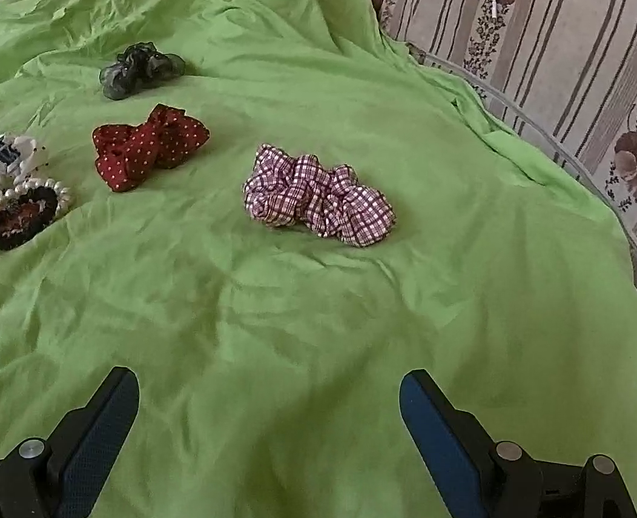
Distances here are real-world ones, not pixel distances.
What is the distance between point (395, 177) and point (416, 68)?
0.949ft

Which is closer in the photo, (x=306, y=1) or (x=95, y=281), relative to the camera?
(x=95, y=281)

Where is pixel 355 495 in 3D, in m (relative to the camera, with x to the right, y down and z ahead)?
(0.017, 0.088, 0.119)

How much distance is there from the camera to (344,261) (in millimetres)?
219

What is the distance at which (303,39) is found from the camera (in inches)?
17.17

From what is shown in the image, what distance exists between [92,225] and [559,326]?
304 mm

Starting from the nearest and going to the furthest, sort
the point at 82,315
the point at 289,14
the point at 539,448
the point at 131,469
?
the point at 131,469
the point at 539,448
the point at 82,315
the point at 289,14

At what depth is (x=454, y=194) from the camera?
284 mm

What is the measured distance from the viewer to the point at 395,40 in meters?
0.519

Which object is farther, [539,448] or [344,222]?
[344,222]

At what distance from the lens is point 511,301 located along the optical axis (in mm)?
201

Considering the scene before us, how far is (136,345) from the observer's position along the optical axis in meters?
0.158

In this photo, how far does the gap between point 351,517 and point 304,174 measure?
0.188 metres

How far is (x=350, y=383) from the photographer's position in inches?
5.88

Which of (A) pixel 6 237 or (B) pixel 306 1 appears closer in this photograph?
(A) pixel 6 237

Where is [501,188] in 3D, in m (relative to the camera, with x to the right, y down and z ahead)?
(0.168, -0.064, 0.307)

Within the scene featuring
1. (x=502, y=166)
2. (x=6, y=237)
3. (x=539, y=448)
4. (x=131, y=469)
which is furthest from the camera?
(x=502, y=166)

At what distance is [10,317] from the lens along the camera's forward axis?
15.2cm

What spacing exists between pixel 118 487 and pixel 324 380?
0.095 metres

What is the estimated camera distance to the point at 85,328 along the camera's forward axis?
15.9 centimetres

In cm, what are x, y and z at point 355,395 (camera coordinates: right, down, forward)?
(1.6, 5.6, 14.6)

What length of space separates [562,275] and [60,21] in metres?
0.678

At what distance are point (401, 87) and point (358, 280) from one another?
1.039ft
